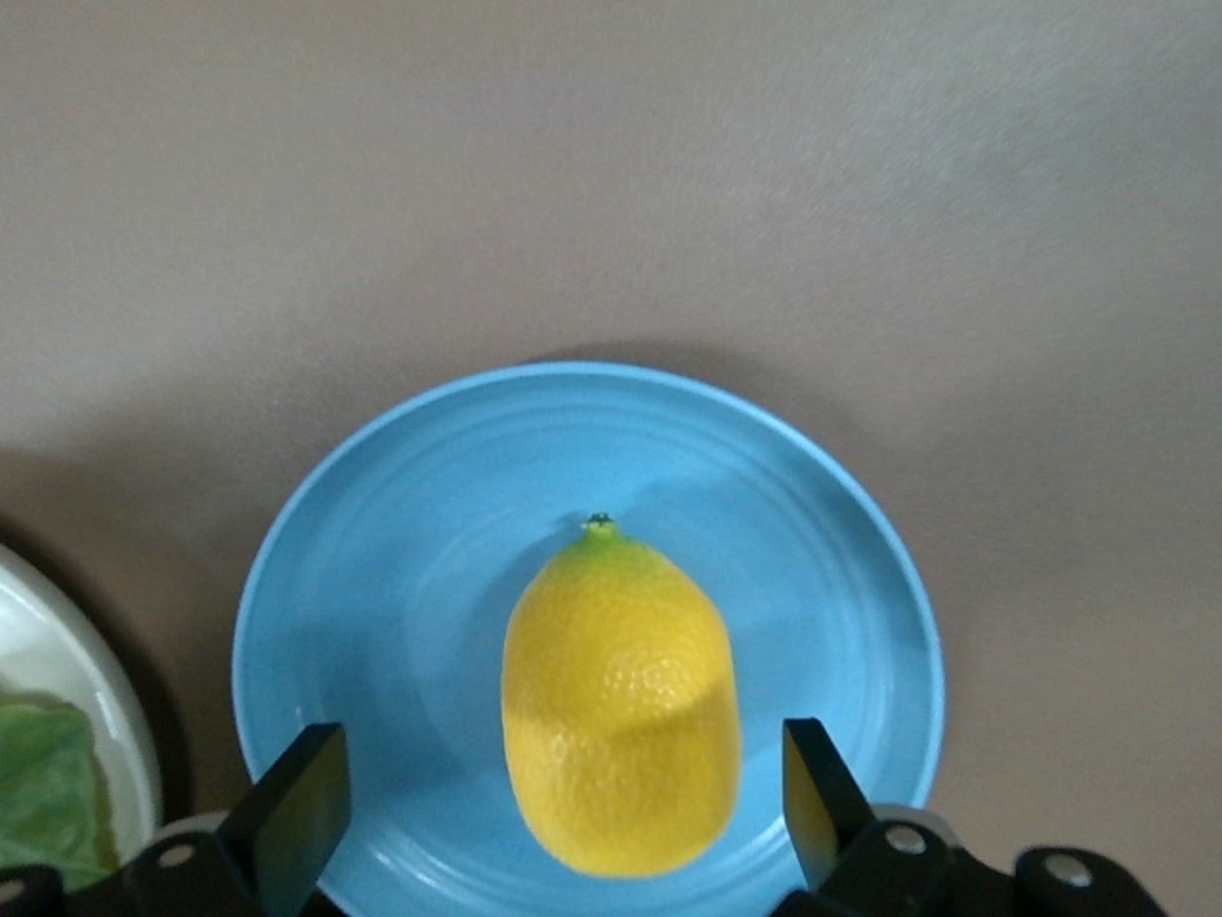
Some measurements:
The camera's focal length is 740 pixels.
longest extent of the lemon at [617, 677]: 80 millimetres.
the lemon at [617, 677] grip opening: 56 millimetres.
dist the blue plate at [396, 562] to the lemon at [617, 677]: 84 millimetres.
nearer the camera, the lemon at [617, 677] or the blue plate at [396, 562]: The lemon.
